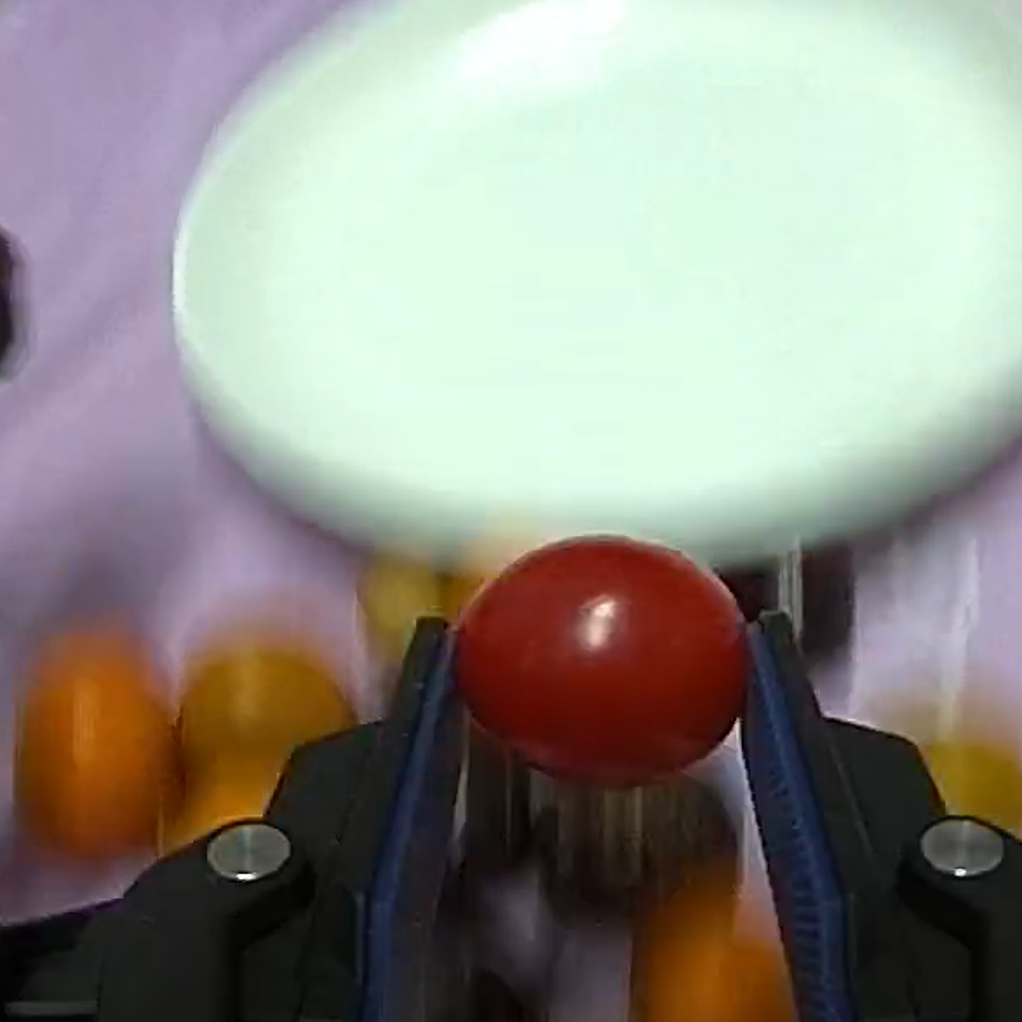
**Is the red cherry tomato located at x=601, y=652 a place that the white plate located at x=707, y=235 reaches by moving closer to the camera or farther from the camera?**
closer

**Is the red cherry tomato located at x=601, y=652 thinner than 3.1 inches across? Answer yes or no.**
yes

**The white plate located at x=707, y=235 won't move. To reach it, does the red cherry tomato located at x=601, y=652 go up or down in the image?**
up

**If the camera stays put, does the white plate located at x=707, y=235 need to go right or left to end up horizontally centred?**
left

